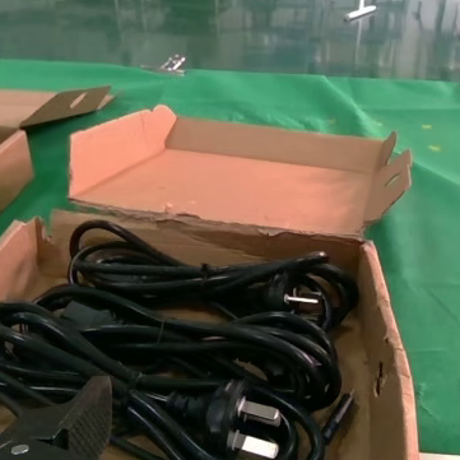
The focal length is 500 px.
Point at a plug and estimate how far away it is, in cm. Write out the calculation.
Pixel: (215, 414)
Opposite edges: (207, 442), (246, 399)
Size in pixels = √((246 - 207)² + (442 - 399)²) = 58 px
True size ≈ 2.6 cm
Depth = focal length · true size / size in pixels = 500 · 2.6 / 58 = 22.4 cm
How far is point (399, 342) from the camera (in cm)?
25.0
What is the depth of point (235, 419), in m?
0.23
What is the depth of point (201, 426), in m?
0.23
